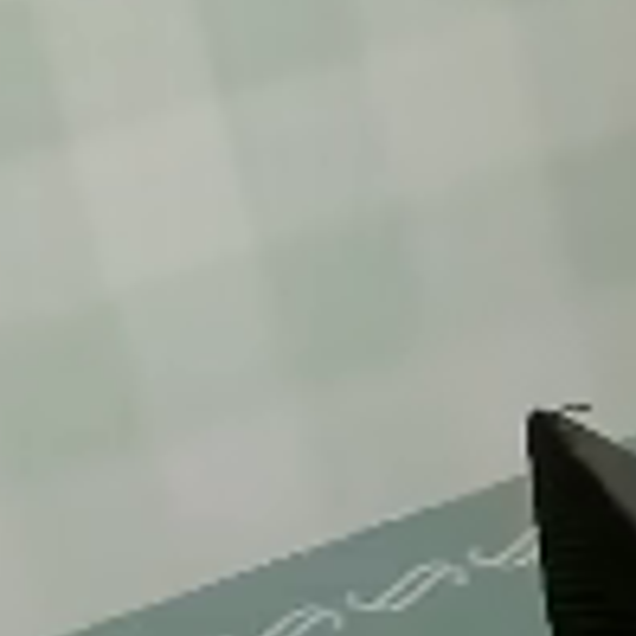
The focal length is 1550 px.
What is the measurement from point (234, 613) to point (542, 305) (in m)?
0.113

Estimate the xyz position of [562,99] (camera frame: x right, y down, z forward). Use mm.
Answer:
(63, -57, 401)

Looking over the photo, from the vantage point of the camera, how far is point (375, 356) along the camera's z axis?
1.320 feet

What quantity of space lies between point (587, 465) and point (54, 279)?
289mm

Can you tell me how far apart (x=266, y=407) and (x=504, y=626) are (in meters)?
0.088

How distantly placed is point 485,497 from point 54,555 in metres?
0.113

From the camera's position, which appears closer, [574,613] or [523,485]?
[574,613]

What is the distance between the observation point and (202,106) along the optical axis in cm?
38.4

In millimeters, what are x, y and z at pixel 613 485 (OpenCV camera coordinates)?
(19, 11, 103)

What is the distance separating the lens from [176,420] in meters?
0.394

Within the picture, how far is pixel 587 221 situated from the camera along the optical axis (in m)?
0.408

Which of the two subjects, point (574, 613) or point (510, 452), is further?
point (510, 452)

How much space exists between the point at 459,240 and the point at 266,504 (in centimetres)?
8.4

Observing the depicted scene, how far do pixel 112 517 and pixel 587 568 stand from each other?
0.298 meters

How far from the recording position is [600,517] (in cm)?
10.3

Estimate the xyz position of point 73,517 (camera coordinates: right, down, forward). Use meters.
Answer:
(-0.062, 0.050, 0.392)

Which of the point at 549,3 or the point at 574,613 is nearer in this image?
the point at 574,613

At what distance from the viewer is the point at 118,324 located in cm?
38.8

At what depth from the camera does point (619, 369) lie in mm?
416

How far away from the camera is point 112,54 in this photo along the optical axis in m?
0.377

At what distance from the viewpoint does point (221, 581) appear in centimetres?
40.2
